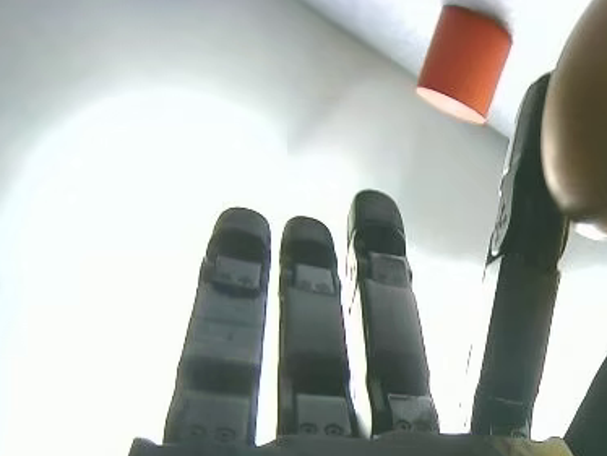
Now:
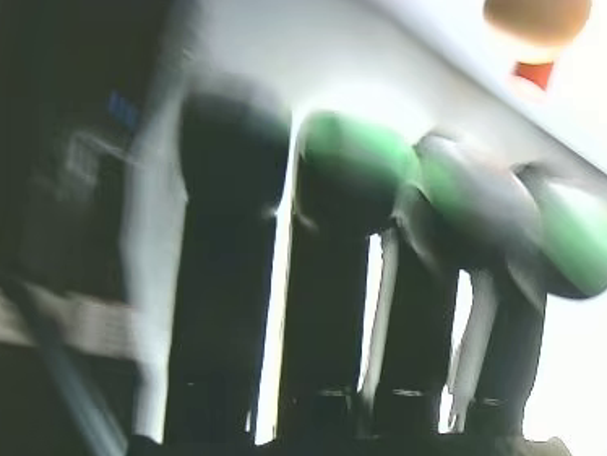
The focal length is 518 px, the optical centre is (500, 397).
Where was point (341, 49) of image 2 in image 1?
[116, 17]
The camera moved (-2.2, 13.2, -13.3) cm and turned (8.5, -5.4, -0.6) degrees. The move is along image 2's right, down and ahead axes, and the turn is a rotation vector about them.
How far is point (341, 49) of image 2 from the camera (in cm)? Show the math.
Same point in image 1: (116, 17)
Lens distortion: too large to triangulate
Depth by eye ≈ 38.0 cm
